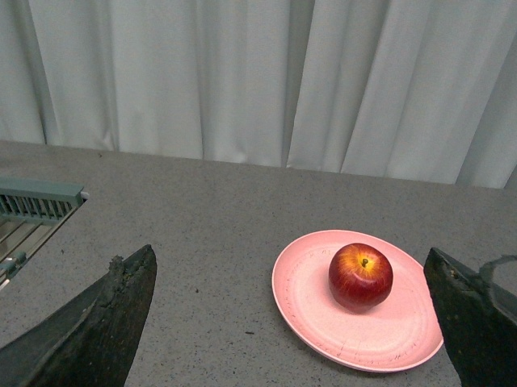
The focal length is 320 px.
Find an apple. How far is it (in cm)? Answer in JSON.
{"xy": [361, 276], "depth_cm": 38.2}
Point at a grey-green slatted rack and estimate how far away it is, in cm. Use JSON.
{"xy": [32, 205], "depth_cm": 65.2}
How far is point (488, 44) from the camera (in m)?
0.576
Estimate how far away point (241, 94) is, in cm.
67.7
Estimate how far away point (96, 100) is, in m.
0.723
